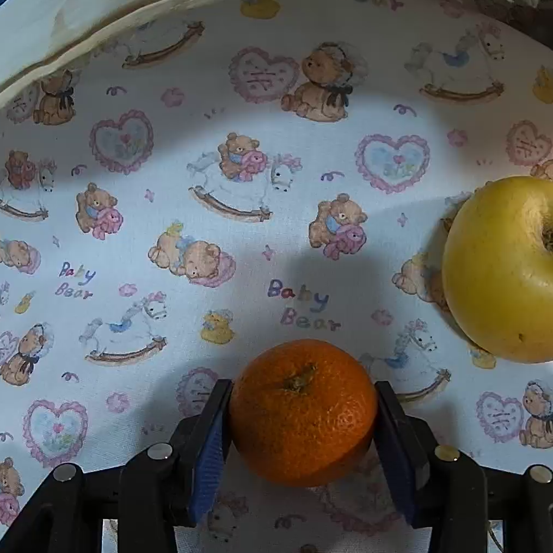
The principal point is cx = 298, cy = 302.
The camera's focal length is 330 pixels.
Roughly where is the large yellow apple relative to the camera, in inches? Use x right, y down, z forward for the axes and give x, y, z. (3.3, -0.7, 4.0)
